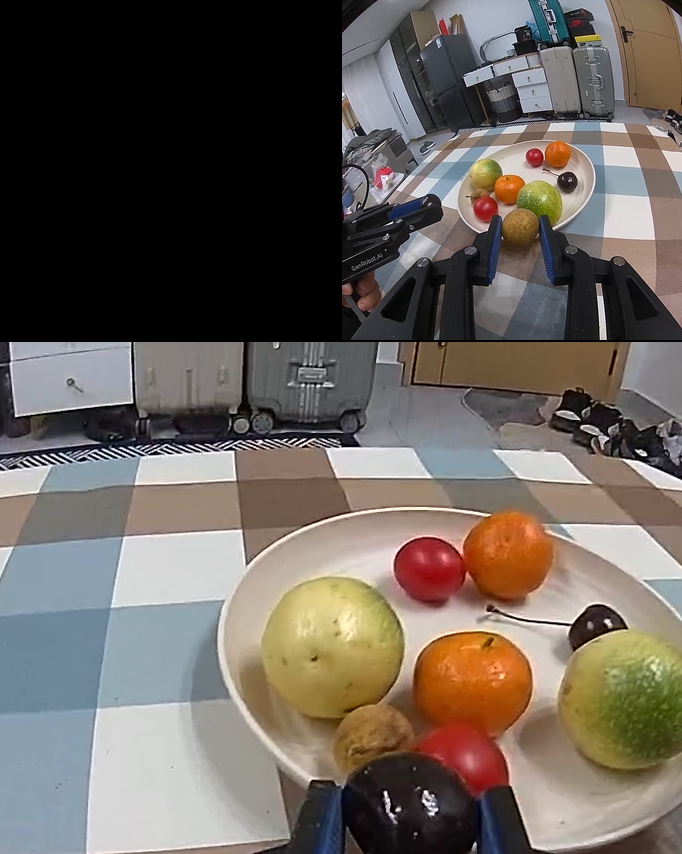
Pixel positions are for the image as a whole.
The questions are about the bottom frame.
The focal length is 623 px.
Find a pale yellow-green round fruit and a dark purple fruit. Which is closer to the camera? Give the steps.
Pale yellow-green round fruit: at (332, 645), depth ≈ 22.4 cm
Dark purple fruit: at (410, 822), depth ≈ 13.2 cm
Depths: 13.2 < 22.4
Closer to the camera: dark purple fruit
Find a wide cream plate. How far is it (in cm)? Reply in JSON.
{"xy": [317, 542], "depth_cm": 32.9}
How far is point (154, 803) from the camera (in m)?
0.217
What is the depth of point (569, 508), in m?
0.481
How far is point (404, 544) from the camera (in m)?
0.357
